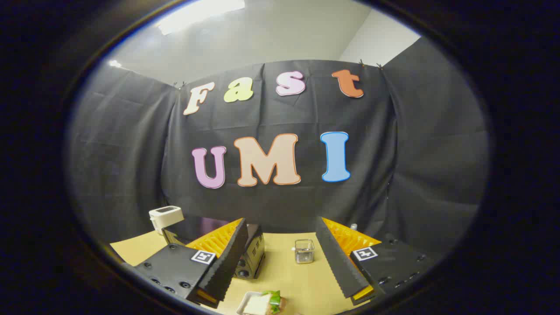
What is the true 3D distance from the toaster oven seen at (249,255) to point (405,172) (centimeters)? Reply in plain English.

Around 90.1 centimetres.

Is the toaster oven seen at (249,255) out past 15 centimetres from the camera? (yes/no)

yes

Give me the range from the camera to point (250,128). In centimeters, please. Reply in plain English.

Approximately 79.3 centimetres.

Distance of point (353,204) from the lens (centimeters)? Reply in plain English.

The depth is 71.2 centimetres.

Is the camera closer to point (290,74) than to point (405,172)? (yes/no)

no

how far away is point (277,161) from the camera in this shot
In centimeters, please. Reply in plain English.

Looks like 76.3 centimetres.

